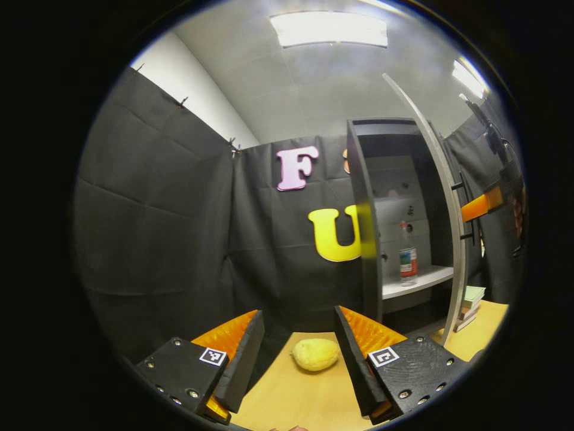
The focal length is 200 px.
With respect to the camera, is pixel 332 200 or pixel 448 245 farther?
pixel 332 200

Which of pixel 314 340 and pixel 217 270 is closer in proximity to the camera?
pixel 314 340

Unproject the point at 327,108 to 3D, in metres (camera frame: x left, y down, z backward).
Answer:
(-0.557, -1.753, -2.298)

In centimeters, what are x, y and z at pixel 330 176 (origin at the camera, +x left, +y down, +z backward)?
(-24.4, -25.3, -103.8)

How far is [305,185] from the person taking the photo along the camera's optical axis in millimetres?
1066

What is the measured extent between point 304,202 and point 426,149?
0.709m

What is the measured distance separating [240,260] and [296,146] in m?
0.888

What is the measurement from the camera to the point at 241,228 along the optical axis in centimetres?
110.2

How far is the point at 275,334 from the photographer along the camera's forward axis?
88.7 cm

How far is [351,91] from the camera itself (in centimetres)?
188.9

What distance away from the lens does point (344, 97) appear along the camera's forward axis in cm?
203.0

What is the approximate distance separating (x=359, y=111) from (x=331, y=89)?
0.588 meters

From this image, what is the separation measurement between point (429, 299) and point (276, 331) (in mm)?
875

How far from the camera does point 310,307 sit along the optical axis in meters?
0.879

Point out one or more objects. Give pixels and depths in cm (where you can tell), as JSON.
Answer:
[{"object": "white shelf", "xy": [425, 278], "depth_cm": 52.3}, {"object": "wooden table", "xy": [299, 395]}, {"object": "cabinet", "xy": [364, 239]}, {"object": "clear bottle", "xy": [408, 256]}]

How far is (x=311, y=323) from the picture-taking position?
86.8 centimetres

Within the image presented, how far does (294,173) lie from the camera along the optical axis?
3.655 ft

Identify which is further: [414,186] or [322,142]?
[322,142]
